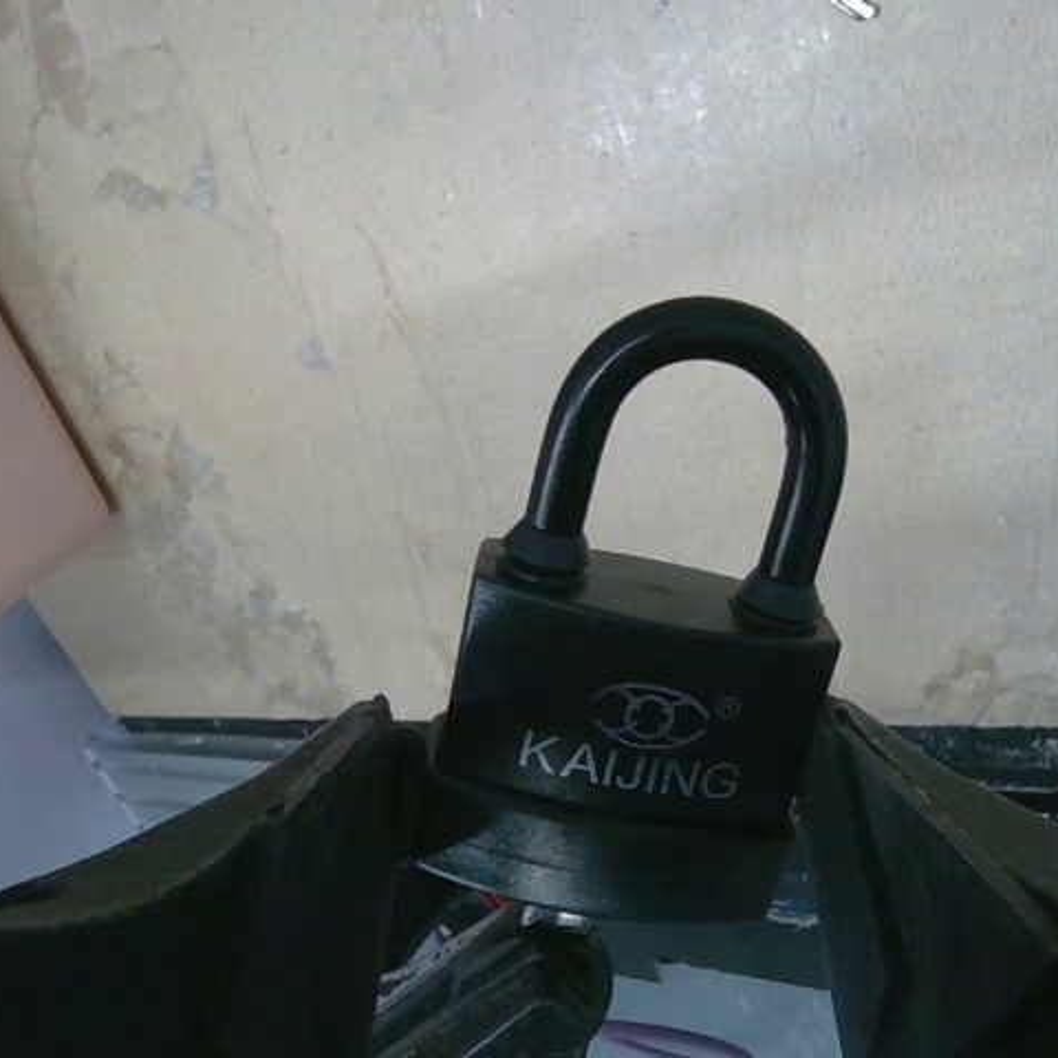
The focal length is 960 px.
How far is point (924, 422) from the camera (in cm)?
27.3
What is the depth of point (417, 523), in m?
0.390
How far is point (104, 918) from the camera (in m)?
0.064
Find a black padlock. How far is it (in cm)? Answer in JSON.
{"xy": [644, 671], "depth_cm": 12.9}
